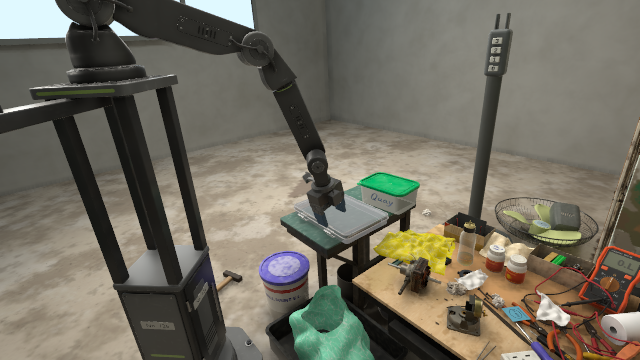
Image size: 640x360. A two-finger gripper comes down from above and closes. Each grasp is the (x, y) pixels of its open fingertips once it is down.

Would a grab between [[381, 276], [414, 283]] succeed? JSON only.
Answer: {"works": false, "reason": "finger_hits_object"}

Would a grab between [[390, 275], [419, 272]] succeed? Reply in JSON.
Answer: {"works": false, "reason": "finger_hits_object"}

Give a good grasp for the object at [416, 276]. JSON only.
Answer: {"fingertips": [[398, 274], [431, 281]]}

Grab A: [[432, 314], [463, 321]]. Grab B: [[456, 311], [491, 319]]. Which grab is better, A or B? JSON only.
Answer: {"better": "B", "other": "finger_hits_object"}

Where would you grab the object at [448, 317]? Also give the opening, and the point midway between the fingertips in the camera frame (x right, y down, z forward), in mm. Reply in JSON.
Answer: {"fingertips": [[463, 308], [485, 314]], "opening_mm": 46, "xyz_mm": [359, 305, 748]}

